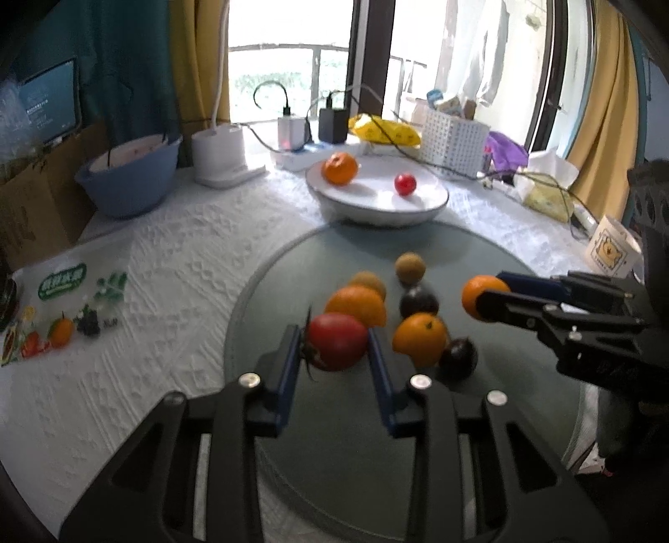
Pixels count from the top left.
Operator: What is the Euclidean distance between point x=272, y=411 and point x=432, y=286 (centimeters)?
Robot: approx. 17.6 centimetres
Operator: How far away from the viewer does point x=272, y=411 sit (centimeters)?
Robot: approx. 7.0 centimetres
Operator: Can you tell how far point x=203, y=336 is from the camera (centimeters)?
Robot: approx. 16.0 centimetres
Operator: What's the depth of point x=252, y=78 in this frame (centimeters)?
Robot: approx. 139.9 centimetres
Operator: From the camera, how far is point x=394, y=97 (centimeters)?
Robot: approx. 184.3 centimetres
